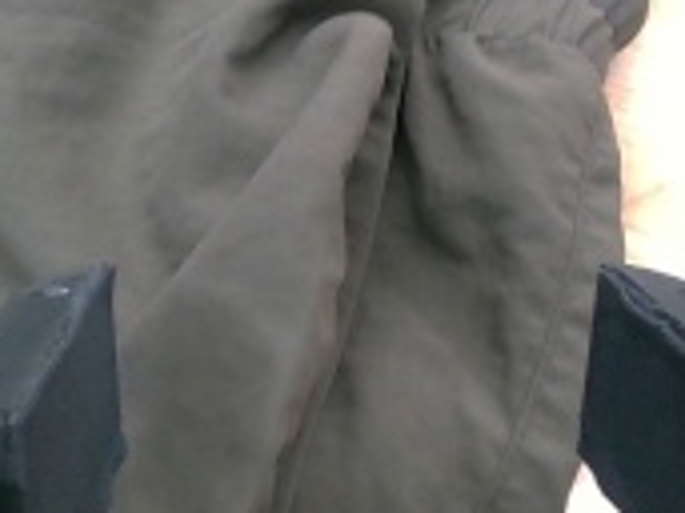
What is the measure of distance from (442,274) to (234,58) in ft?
0.208

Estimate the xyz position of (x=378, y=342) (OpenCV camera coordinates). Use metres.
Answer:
(0.006, 0.015, 0.150)

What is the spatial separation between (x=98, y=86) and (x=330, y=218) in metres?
0.080

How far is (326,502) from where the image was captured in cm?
12.5

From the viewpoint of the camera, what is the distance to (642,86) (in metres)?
0.186

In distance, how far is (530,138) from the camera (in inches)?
6.37

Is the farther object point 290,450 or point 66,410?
point 290,450

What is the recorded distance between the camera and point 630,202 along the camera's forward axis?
170mm

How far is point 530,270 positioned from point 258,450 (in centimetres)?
5.8

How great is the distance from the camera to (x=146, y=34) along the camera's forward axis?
0.196m

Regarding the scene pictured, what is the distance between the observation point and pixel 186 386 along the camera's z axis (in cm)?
12.5

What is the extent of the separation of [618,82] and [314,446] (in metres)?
0.106

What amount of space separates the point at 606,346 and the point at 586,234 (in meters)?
0.060

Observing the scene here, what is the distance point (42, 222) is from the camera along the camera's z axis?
16.7cm

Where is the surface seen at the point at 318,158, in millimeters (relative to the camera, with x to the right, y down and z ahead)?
(-4, -16, 140)

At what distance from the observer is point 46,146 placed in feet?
0.583

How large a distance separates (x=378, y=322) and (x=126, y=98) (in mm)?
77

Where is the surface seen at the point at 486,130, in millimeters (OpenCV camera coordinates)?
(26, -23, 164)

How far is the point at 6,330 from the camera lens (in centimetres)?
7.8

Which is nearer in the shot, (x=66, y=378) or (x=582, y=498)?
(x=66, y=378)
